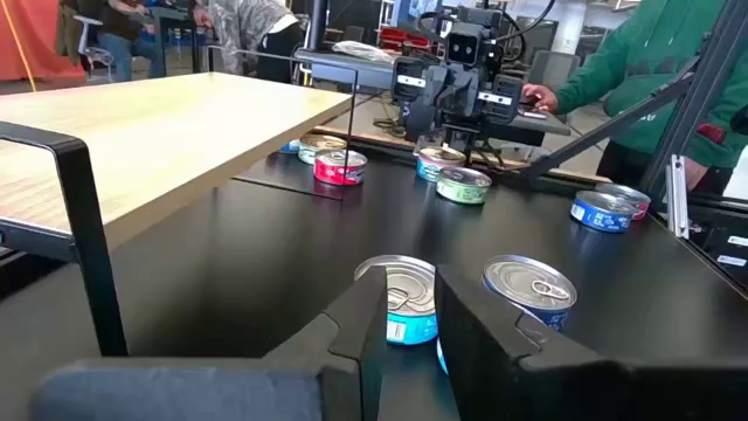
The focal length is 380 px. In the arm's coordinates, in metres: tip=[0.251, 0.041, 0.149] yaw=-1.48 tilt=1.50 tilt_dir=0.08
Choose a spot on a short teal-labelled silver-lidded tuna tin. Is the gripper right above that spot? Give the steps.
Short teal-labelled silver-lidded tuna tin: at (411, 310)
Where the gripper would land: below the image
Offset right in the image ≈ 0.035 m
Offset up in the image ≈ 0.156 m
Image right, in the arm's axes = (cos(yaw), sin(yaw)) = (cos(-1.48), sin(-1.48)) = (0.091, -0.996)
Image up, in the arm's axes = (-sin(yaw), cos(yaw)) = (0.996, 0.091)
Move = offset right × image right + offset up × image up = 0.035 × (0.091, -0.996) + 0.156 × (0.996, 0.091) = (0.159, -0.021) m
Goal = tip + move = (0.251, 0.041) + (0.159, -0.021) = (0.410, 0.020) m
Length of the move = √(0.159² + (-0.021)²) = 0.160 m
Lined up (within 0.02 m)? 0.160 ≥ 0.02, so no
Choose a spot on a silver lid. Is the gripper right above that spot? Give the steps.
Silver lid: at (518, 276)
Where the gripper would land: below the image
Offset right in the image ≈ 0.149 m
Offset up in the image ≈ 0.227 m
Image right, in the arm's axes = (cos(yaw), sin(yaw)) = (cos(-1.48), sin(-1.48)) = (0.091, -0.996)
Image up, in the arm's axes = (-sin(yaw), cos(yaw)) = (0.996, 0.091)
Move = offset right × image right + offset up × image up = 0.149 × (0.091, -0.996) + 0.227 × (0.996, 0.091) = (0.240, -0.128) m
Goal = tip + move = (0.251, 0.041) + (0.240, -0.128) = (0.491, -0.087) m
Length of the move = √(0.240² + (-0.128)²) = 0.272 m
Lined up (within 0.02 m)? 0.272 ≥ 0.02, so no
